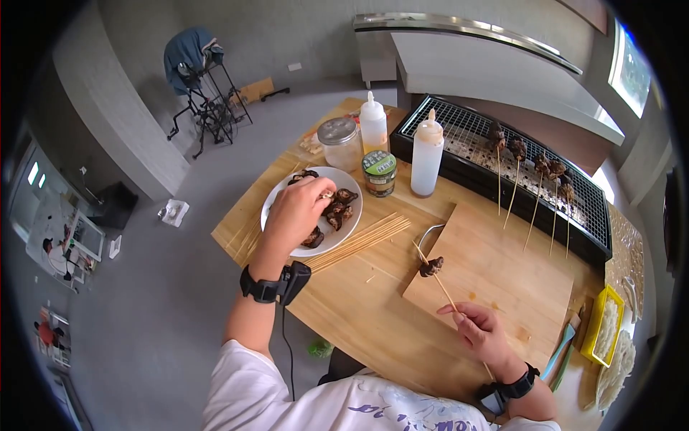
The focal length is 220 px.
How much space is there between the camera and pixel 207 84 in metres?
1.685

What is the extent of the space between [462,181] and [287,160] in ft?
1.372

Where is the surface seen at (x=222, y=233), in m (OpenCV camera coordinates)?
(-0.281, 0.030, 0.452)

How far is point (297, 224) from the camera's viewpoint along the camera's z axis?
25.5 centimetres

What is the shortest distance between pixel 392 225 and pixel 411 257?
7.1 cm

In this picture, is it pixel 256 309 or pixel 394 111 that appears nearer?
pixel 256 309

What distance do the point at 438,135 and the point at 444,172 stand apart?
18.0 centimetres

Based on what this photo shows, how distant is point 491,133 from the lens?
36.6cm

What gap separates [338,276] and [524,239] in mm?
358

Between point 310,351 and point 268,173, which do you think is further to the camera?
point 310,351

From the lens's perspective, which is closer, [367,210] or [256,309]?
[256,309]

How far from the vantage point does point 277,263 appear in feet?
0.828

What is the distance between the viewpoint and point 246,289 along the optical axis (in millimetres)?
243

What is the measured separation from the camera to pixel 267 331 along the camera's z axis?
291 millimetres

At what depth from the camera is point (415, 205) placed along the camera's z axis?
0.415 meters

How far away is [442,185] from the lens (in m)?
0.433

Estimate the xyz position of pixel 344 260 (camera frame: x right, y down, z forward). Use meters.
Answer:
(0.000, 0.069, 0.376)

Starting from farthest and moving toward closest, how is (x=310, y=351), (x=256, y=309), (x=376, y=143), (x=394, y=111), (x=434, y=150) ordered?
(x=310, y=351) → (x=394, y=111) → (x=376, y=143) → (x=434, y=150) → (x=256, y=309)

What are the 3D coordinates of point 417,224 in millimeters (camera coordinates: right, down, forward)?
(134, 7, 390)

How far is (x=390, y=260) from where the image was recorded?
1.192ft

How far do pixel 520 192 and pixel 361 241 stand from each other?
33.4 centimetres

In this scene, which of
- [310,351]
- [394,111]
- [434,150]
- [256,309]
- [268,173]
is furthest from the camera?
[310,351]

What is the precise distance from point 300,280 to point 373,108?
0.304 m
